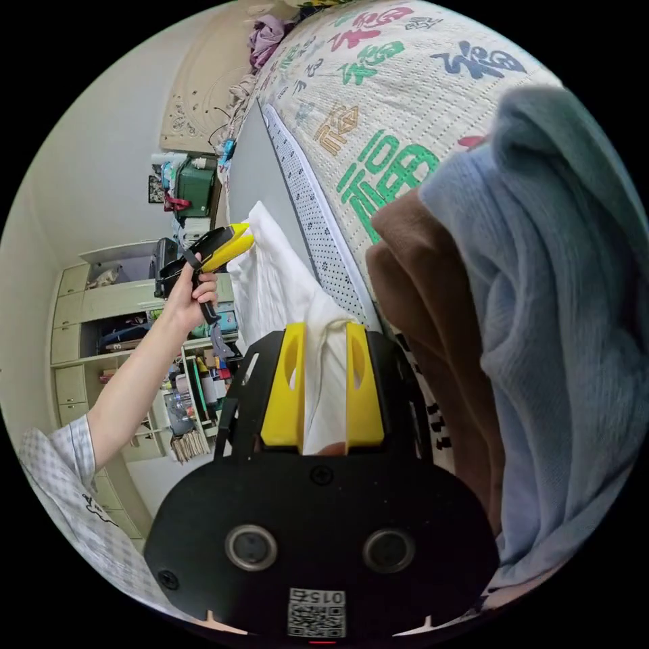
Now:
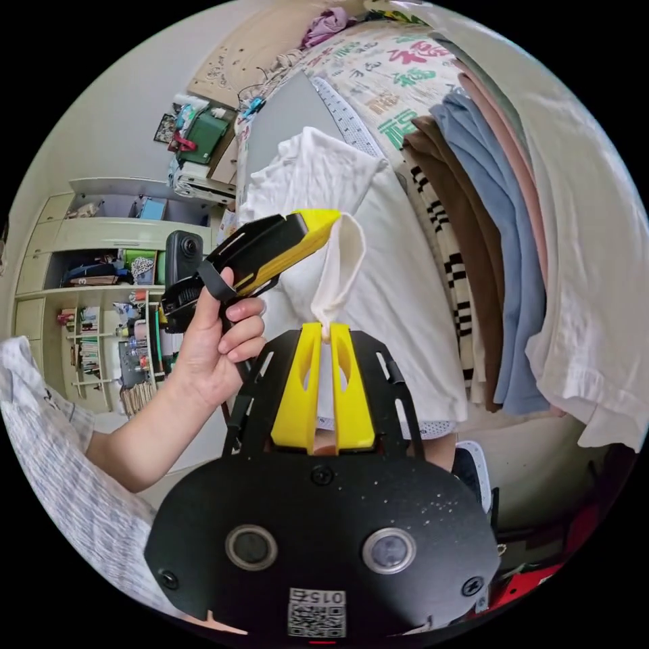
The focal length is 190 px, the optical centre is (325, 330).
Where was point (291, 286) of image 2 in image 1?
hidden
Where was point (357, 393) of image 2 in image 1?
moved
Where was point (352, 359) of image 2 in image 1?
moved
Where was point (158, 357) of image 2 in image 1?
[203, 407]
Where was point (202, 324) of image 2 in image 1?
moved
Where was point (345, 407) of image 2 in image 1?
moved
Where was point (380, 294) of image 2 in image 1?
hidden
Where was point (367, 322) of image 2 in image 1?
hidden
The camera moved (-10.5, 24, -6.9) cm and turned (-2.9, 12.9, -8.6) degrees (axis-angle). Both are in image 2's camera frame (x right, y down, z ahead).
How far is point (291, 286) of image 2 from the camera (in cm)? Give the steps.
Same point in image 1: hidden, so can't triangulate
Depth by eye ≈ 39.5 cm
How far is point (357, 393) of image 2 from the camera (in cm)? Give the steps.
Same point in image 1: it moved, so can't triangulate
Depth by eye ≈ 7.5 cm
